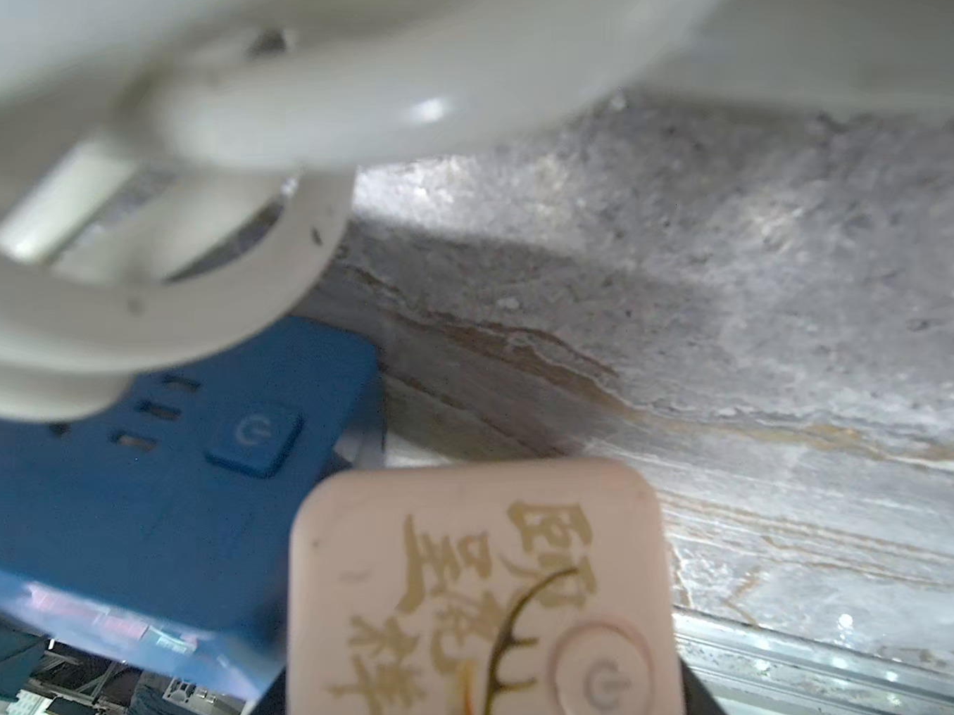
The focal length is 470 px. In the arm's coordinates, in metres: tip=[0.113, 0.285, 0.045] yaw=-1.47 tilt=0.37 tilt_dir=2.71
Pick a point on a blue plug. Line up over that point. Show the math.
Blue plug: pixel (127, 500)
Going straight down, the gripper lands at: (528, 472)
Offset right in the picture: about -0.058 m
Offset up in the picture: about 0.039 m, ignoring height (the point only appears below the landing spot because of the viewpoint)
Picture right, in the arm's axes = (cos(yaw), sin(yaw)) = (cos(-1.47), sin(-1.47)) = (0.101, -0.995)
Picture up, in the arm's axes = (-sin(yaw), cos(yaw)) = (0.995, 0.101)
Move = offset right * picture right + offset up * picture up = -0.058 * (0.101, -0.995) + 0.039 * (0.995, 0.101) = (0.033, 0.062) m
Target = tip + move = (0.113, 0.285) + (0.033, 0.062) = (0.146, 0.347) m
Distance to move = sqrt(0.033^2 + 0.062^2) = 0.070 m
Already lined up (within 0.02 m)? 0.070 >= 0.02, so no
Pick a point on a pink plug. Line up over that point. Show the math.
Pink plug: pixel (479, 630)
Going straight down, the gripper lands at: (528, 472)
Offset right in the picture: about 0.000 m
Offset up in the picture: about 0.036 m, ignoring height (the point only appears below the landing spot because of the viewpoint)
Picture right, in the arm's axes = (cos(yaw), sin(yaw)) = (cos(-1.47), sin(-1.47)) = (0.101, -0.995)
Picture up, in the arm's axes = (-sin(yaw), cos(yaw)) = (0.995, 0.101)
Move = offset right * picture right + offset up * picture up = 0.000 * (0.101, -0.995) + 0.036 * (0.995, 0.101) = (0.036, 0.004) m
Target = tip + move = (0.113, 0.285) + (0.036, 0.004) = (0.149, 0.289) m
Distance to move = sqrt(0.036^2 + 0.004^2) = 0.036 m
Already lined up (within 0.02 m)? 0.036 >= 0.02, so no
